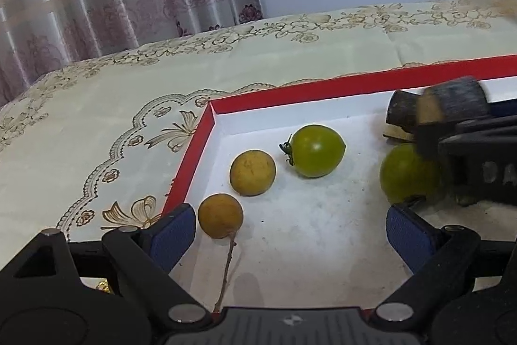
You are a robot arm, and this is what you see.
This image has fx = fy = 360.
The real-world width of the yellow fruit at [253, 168] is close to 2.9 cm.
Taking depth into account, the yellow fruit at [253, 168] and the red-rimmed white tray at [312, 241] are 5.9 cm apart.
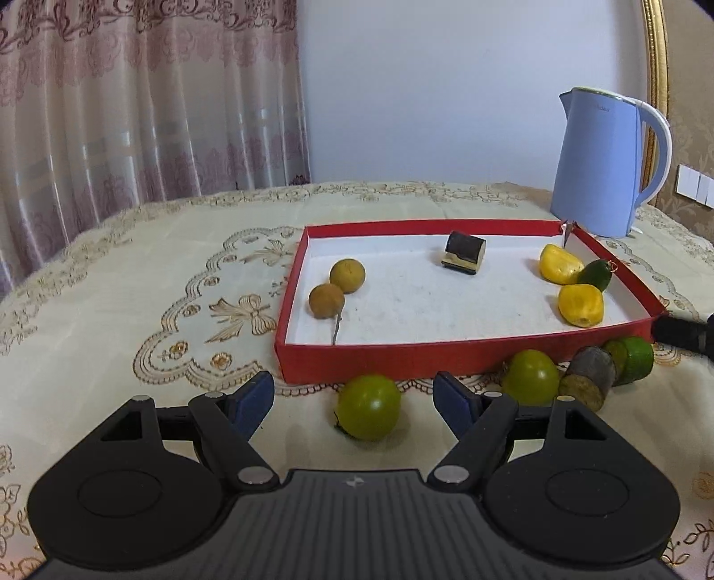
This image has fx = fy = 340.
The real-world width of the green fruit at [368, 401] is close to 3.2 cm.
Taking depth into account, the cream embroidered cloth at [162, 303] and the green fruit at [368, 401] are 24.1 cm apart.
